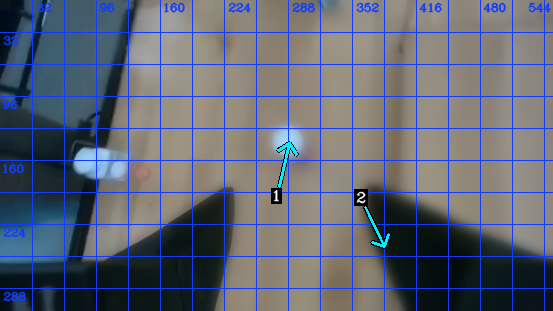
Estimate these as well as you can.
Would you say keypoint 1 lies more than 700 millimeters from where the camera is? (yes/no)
no
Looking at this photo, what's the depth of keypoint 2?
~94 millimeters
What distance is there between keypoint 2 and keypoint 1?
~262 millimeters
